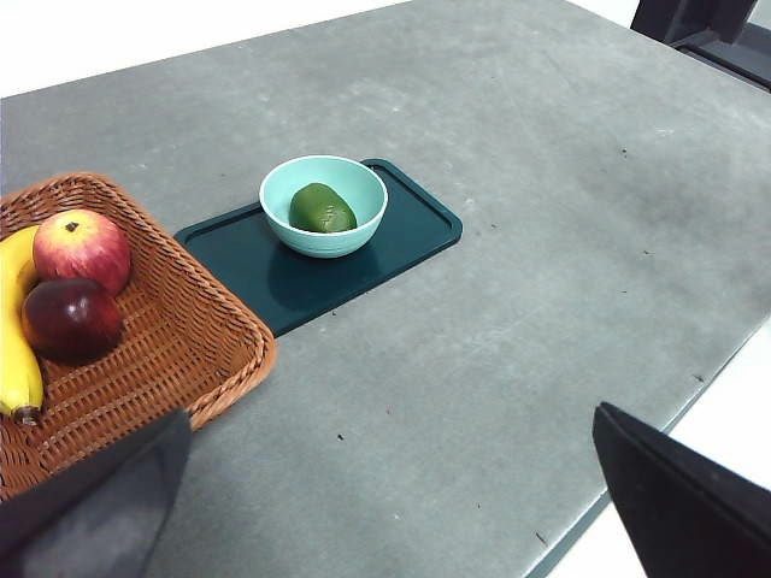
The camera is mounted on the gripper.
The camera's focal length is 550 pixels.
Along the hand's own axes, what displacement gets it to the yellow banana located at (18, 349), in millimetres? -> Left by 271mm, down by 108mm, forward by 249mm.
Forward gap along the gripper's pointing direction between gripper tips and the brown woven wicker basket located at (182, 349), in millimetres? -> 296mm.
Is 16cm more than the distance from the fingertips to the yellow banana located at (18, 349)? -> No.
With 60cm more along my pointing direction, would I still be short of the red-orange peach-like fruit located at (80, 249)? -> No.
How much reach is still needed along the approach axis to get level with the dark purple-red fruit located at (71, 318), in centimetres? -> 25.7cm.
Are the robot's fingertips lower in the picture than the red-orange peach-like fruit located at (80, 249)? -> Yes.
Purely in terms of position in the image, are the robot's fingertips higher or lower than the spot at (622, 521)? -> Higher.
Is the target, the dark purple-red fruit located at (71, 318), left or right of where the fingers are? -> Left.
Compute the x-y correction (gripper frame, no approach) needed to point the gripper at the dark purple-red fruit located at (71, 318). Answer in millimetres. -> Left by 233mm, down by 87mm.
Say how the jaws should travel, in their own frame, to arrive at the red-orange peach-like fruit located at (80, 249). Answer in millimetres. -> Left by 244mm, down by 49mm, forward by 304mm.
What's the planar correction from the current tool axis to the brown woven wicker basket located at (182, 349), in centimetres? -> Left by 17.4cm, down by 13.2cm.
